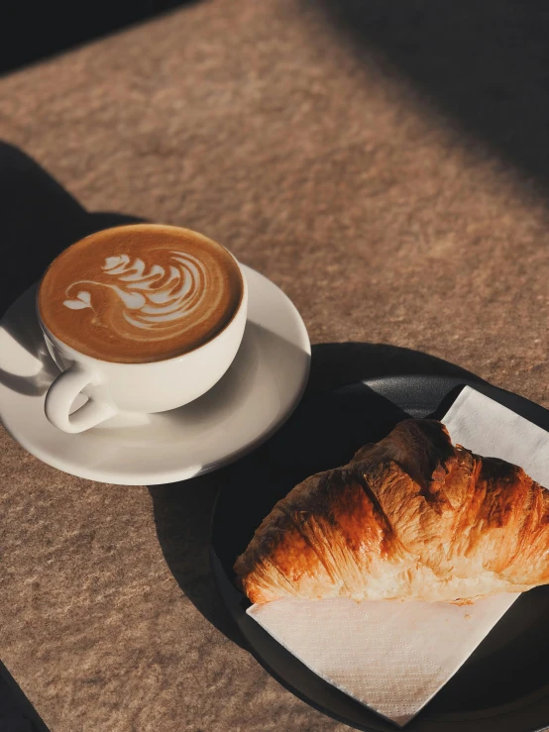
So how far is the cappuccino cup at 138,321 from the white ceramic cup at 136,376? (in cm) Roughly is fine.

Around 3 centimeters

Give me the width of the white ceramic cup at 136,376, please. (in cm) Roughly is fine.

Around 9 centimeters

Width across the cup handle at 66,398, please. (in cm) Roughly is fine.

Around 3 centimeters

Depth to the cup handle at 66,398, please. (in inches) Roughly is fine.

Around 20 inches

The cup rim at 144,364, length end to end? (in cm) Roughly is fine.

Around 10 centimeters

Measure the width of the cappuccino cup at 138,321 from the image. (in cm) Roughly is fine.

Around 9 centimeters

